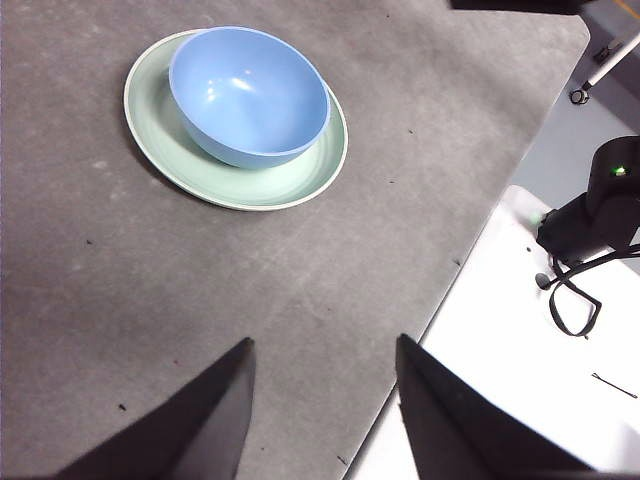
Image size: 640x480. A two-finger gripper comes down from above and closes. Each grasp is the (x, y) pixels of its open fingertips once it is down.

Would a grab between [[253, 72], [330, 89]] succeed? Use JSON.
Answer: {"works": false, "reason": "slips"}

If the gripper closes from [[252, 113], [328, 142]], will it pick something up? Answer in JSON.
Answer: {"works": true}

